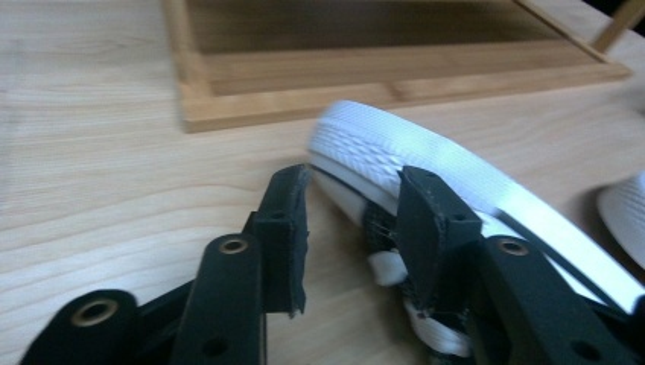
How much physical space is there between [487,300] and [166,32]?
297mm

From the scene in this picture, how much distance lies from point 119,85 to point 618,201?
1.089ft

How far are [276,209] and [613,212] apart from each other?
9.18 inches

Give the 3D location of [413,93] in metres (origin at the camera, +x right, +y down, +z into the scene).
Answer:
(0.071, -0.070, 0.259)

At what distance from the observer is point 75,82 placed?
0.704 feet

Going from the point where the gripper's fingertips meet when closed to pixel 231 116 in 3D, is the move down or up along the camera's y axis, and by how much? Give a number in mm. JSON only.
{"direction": "up", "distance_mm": 49}

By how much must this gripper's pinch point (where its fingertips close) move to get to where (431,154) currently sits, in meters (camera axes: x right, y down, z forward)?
(0.032, -0.018, 0.012)

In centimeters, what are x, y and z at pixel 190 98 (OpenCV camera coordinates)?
(-8.5, -5.4, 21.1)

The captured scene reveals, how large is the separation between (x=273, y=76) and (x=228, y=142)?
72 mm

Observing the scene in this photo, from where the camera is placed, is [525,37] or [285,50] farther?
[525,37]

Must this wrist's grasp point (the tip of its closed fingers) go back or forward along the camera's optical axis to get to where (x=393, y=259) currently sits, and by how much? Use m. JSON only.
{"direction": "forward", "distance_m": 0.018}

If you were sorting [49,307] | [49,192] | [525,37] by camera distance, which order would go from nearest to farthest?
1. [49,307]
2. [49,192]
3. [525,37]

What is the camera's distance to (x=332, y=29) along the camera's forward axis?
30.9 cm

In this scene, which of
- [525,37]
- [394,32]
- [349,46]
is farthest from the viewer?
[525,37]

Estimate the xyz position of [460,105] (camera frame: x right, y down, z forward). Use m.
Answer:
(0.115, -0.065, 0.276)

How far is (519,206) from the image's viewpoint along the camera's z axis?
4.21 inches

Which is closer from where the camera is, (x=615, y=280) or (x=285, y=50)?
(x=615, y=280)

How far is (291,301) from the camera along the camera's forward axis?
7.6cm

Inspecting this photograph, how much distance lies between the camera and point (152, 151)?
7.52 inches

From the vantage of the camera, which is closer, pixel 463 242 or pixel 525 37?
pixel 463 242

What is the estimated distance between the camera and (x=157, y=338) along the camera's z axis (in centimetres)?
6.2

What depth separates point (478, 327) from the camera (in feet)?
0.219

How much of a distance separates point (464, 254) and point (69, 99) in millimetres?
240

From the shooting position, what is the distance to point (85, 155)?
18.1cm

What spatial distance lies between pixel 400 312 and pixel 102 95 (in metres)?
0.222

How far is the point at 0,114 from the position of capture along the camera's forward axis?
0.617ft

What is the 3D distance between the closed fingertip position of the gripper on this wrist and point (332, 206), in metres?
0.076
